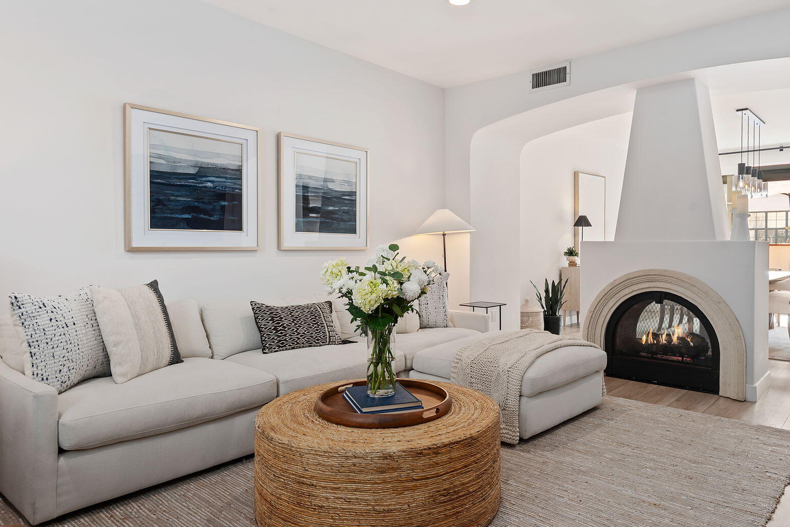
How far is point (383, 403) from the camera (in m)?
2.113
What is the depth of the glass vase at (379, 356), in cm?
213.7
